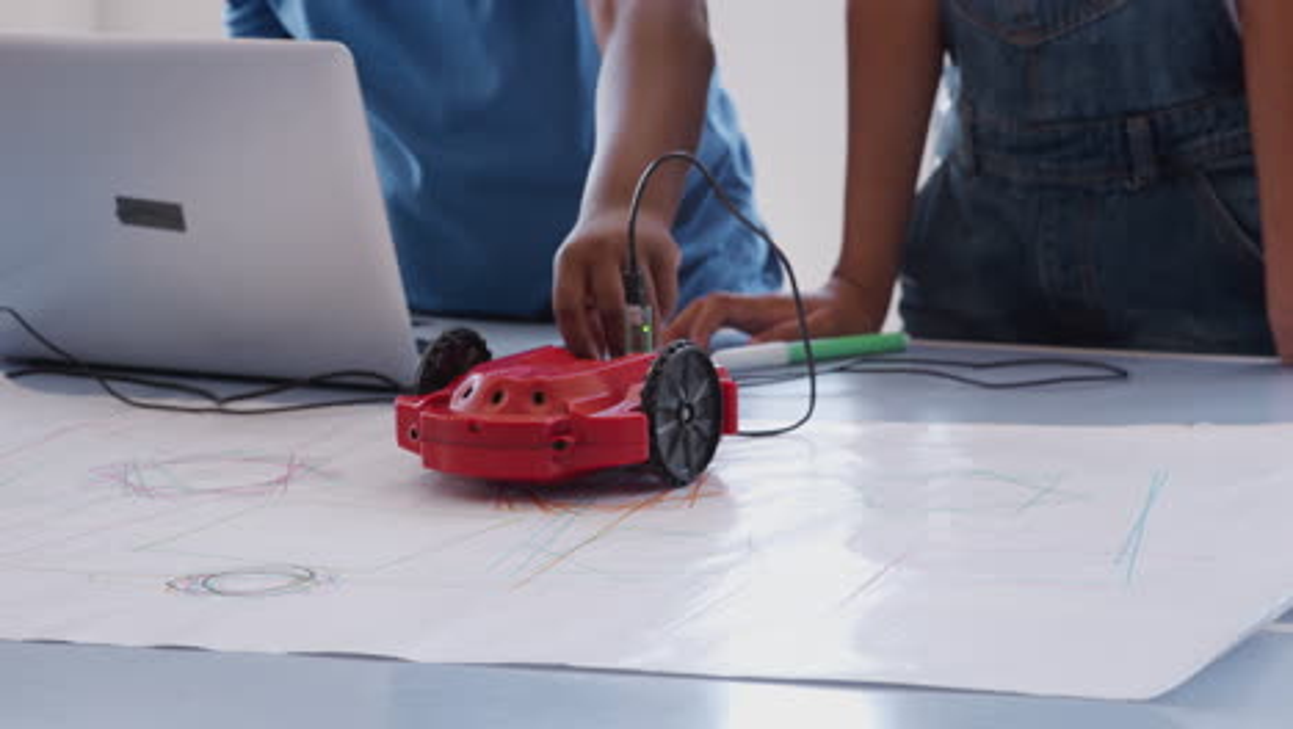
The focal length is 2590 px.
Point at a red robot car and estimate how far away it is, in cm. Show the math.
Position in the image: (564, 412)
Edges: (396, 410), (736, 412)
Apparent size = sqrt((736 - 396)^2 + (412 - 410)^2) = 340 px
Actual size ≈ 17.1 cm
Distance from the camera = focal length * actual size / apparent size = 2590 * 17.1 / 340 = 130.3 cm
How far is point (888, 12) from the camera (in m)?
1.857
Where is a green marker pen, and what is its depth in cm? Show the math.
Position in the image: (799, 352)
Edges: (714, 360), (907, 341)
Apparent size = sqrt((907 - 714)^2 + (360 - 341)^2) = 194 px
Actual size ≈ 12.6 cm
Distance from the camera = focal length * actual size / apparent size = 2590 * 12.6 / 194 = 168.2 cm
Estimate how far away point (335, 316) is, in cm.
156.6
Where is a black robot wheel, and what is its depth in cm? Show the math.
Position in the image: (683, 412)
Edges: (683, 343), (683, 484)
Apparent size = 484 - 343 = 141 px
Actual size ≈ 7.2 cm
Distance from the camera = focal length * actual size / apparent size = 2590 * 7.2 / 141 = 132.3 cm
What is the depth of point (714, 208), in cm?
197.9
